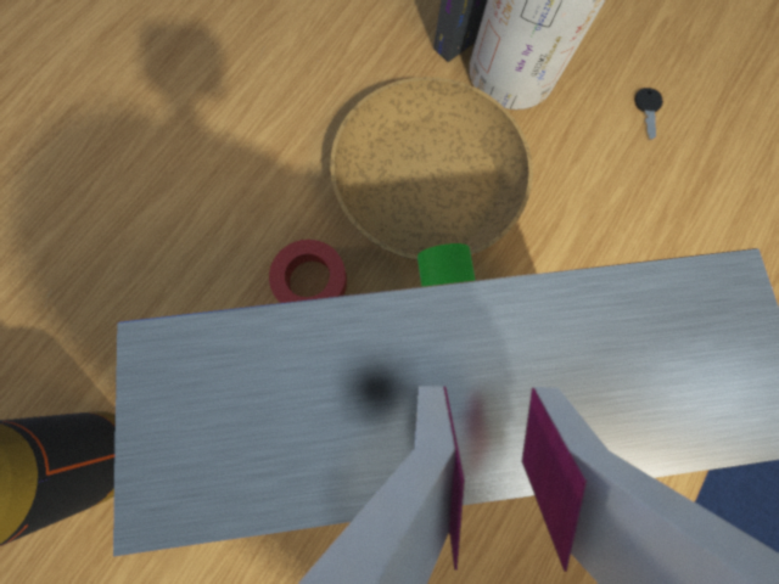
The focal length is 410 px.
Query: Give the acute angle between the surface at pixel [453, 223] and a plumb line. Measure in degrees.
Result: 90
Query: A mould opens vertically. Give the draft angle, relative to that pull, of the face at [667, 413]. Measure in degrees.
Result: 90
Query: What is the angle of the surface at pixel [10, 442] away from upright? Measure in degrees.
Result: 0
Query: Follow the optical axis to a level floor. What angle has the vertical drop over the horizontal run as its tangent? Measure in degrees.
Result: 77
